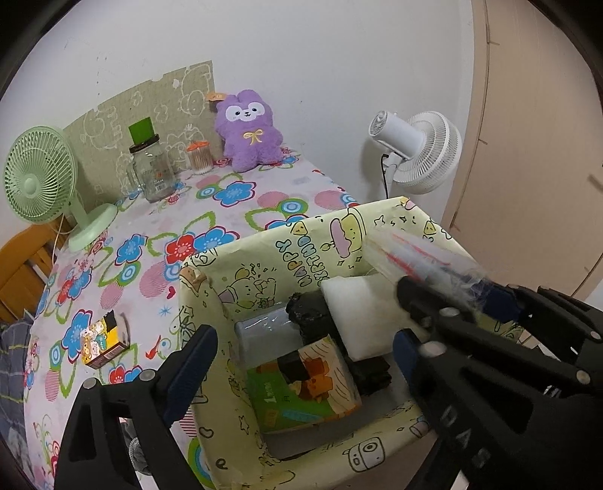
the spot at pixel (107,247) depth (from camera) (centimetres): 33.7
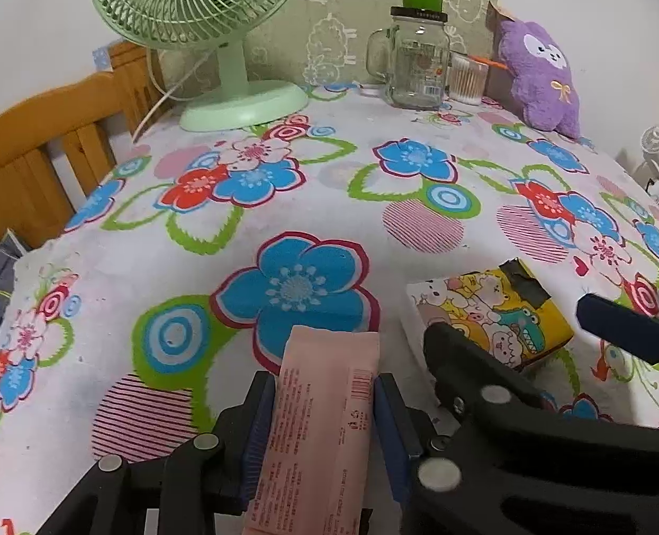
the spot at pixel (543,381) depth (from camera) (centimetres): 12.6
